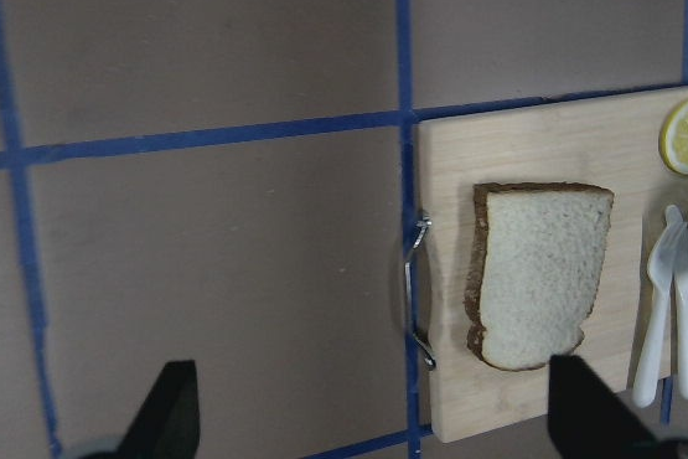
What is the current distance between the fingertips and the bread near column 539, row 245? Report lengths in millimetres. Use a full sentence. The bread near column 539, row 245 lies roughly 279 mm from the fingertips.
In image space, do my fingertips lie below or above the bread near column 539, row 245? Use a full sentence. In the photo, the fingertips are below the bread near column 539, row 245.
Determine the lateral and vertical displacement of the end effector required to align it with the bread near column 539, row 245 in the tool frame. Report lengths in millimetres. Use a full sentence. Aligning the claw with the bread near column 539, row 245 in the tool frame takes 137 mm right and 28 mm down.
